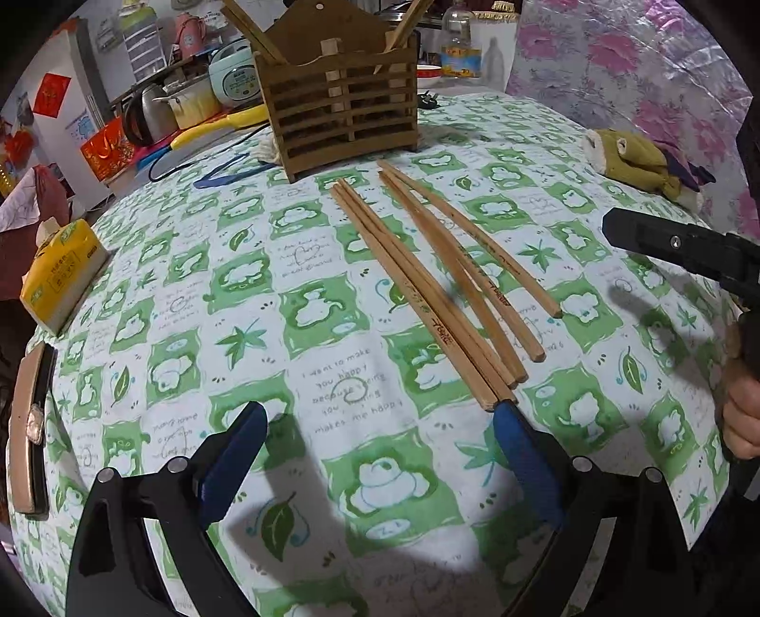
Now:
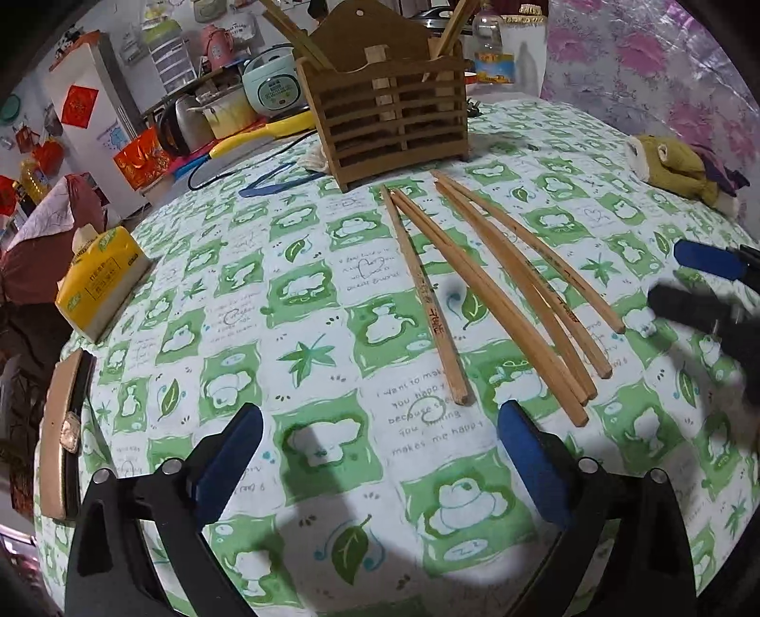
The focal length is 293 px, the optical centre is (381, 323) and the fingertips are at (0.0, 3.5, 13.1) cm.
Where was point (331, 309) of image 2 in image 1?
[266, 294]
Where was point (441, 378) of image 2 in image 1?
[364, 360]
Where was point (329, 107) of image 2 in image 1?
[280, 100]
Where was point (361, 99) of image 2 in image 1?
[313, 91]
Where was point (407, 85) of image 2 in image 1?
[358, 77]
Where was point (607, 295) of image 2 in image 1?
[544, 280]
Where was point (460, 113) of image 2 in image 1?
[411, 104]
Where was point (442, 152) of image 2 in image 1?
[391, 142]
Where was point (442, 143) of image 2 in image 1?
[391, 134]
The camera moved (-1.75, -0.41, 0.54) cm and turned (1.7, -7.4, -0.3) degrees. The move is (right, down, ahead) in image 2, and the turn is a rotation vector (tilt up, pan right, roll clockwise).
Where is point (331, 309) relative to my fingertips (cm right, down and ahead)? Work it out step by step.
In image 1: (266, 294)
Lens distortion: too large to triangulate
Depth by eye ≈ 16.3 cm
Right of the camera = (x − centre x) × depth ÷ focal length = (331 − 381) × 16.3 ÷ 293 = -2.8 cm
Down from the camera = (y − centre y) × depth ÷ focal length = (309 − 323) × 16.3 ÷ 293 = -0.8 cm
Offset = (right, down, depth) − fingertips = (-2.8, -0.8, 16.3) − (0.0, 3.5, 13.1) = (-2.8, -4.3, 3.2) cm
Between the fingers? no
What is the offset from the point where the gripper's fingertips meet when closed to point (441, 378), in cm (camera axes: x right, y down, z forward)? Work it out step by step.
In image 1: (364, 360)
Lens distortion: small
With the camera's turn undone = (364, 360) rotated by (-1.7, 7.4, 0.3) degrees = (402, 369)
Parallax in x = 402 − 441 = -39 px
Pixels from centre = 402 − 381 = 21 px
Depth = (focal length × move right − pixels from centre × move ahead) ÷ parallax = (293 × (-1.75) − 21 × 0.54) ÷ (-39) = (-512.75 − 11.34) ÷ (-39) = -524.09 ÷ (-39) = 13.4 cm
Right of the camera = (x − centre x) × depth ÷ focal length = (441 − 381) × 13.4 ÷ 293 = 2.7 cm
Down from the camera = (y − centre y) × depth ÷ focal length = (378 − 323) × 13.4 ÷ 293 = 2.5 cm
Offset = (right, down, depth) − fingertips = (2.7, 2.5, 13.4) − (0.0, 3.5, 13.1) = (2.7, -1.0, 0.3) cm
Between the fingers? maybe
